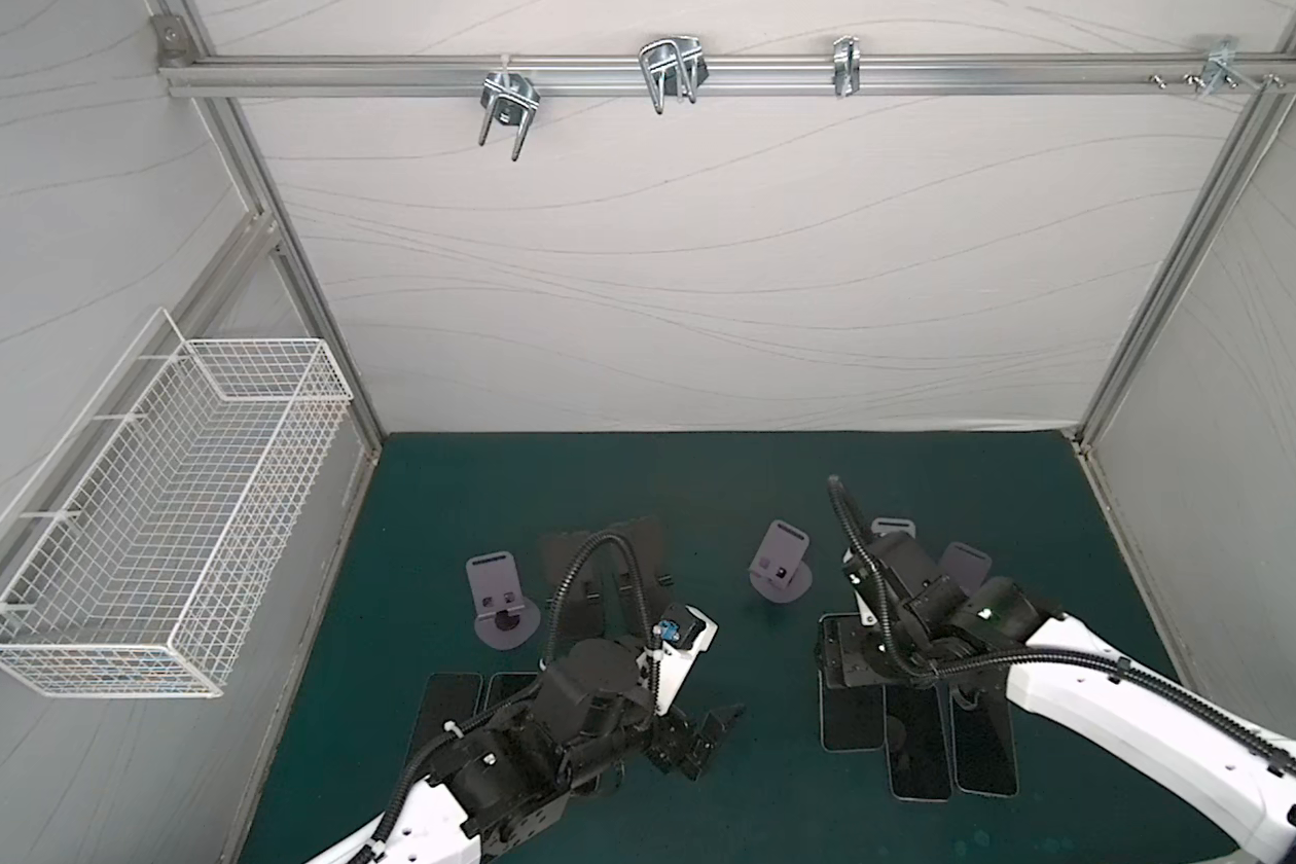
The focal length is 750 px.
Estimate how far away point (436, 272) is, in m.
1.031
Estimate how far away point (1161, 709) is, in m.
0.488
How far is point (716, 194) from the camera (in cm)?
94.3
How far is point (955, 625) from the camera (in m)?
0.563
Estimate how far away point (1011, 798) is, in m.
0.867
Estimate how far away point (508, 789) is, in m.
0.546
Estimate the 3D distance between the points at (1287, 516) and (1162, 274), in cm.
38.0
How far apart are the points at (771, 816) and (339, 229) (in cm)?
91.2
